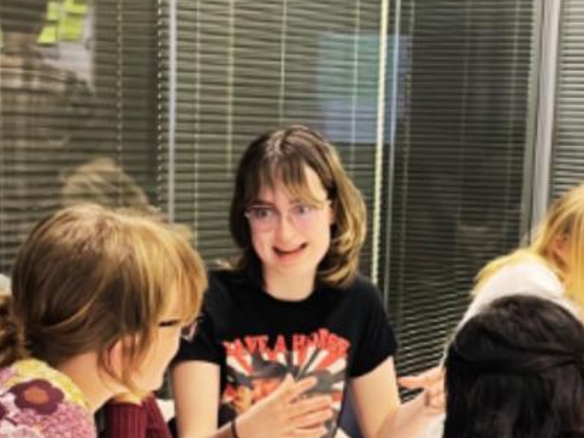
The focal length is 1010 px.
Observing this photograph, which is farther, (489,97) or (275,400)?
(489,97)

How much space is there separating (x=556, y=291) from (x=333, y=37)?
4.95ft

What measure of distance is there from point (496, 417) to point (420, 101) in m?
3.51

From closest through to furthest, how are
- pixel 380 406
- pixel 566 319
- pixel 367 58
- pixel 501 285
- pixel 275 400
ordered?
pixel 566 319 < pixel 275 400 < pixel 380 406 < pixel 501 285 < pixel 367 58

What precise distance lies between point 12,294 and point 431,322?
3.21 m

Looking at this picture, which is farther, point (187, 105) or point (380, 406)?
point (187, 105)

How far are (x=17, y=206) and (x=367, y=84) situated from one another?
5.89 ft

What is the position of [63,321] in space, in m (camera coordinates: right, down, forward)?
(-0.31, 0.14, 1.40)

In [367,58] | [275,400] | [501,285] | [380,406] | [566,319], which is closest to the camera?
[566,319]

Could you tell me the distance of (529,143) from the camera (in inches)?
185

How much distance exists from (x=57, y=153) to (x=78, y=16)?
1.33 feet

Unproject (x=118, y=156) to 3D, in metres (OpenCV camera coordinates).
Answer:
(-0.52, -0.19, 3.06)

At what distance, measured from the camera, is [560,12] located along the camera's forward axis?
4689mm

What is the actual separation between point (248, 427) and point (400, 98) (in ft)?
8.27

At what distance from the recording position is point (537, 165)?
4.73m

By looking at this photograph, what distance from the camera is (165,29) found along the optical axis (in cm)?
319

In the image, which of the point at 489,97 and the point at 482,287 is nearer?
the point at 482,287

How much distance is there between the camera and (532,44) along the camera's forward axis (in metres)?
4.68

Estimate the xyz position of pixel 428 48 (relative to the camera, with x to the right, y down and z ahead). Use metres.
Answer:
(0.59, -0.74, 4.38)

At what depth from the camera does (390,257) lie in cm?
433

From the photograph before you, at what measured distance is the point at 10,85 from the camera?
2767 millimetres

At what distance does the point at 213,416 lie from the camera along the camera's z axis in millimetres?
2183

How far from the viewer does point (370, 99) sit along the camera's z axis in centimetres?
418
